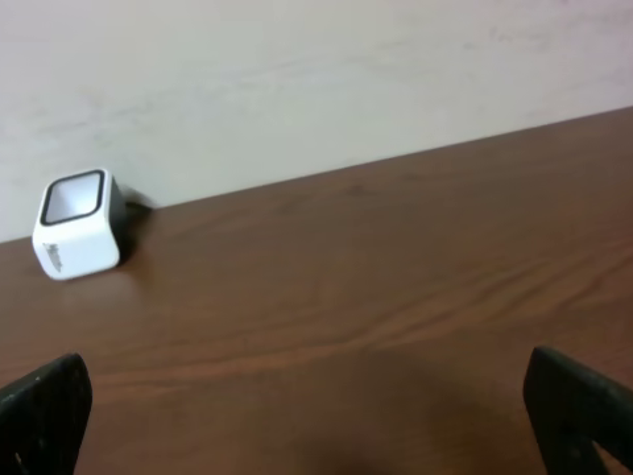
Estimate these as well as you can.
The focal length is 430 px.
As the crow flies, the pale wall located at (x=277, y=79) to the small white box located at (x=78, y=226) is 29 cm.
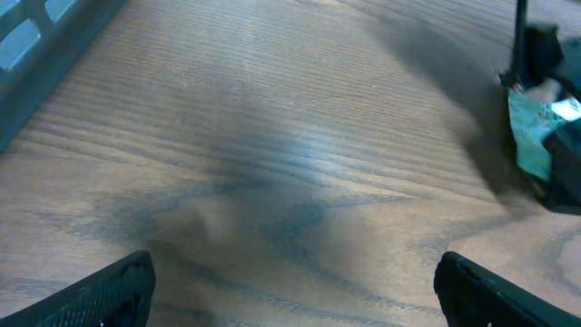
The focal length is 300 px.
As the crow flies, the point at (x=470, y=133) to the point at (x=271, y=193) is 19 cm.
